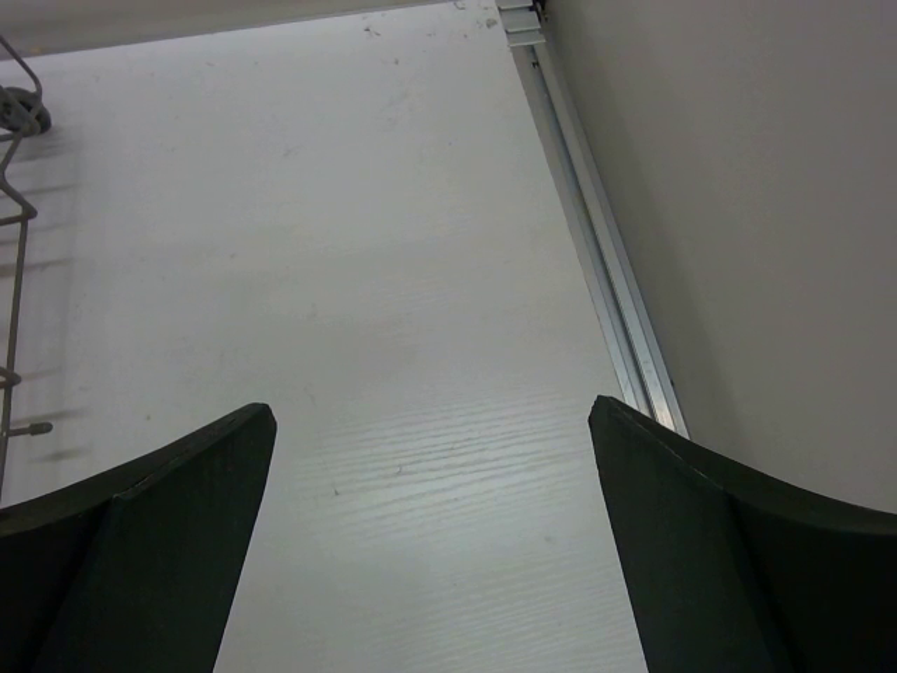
Along where the gripper points, the separation between its tips and the rack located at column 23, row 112 is 0.289 m.
Seen from the wrist camera, the rack is offset from the fingertips by 0.293 m to the left.
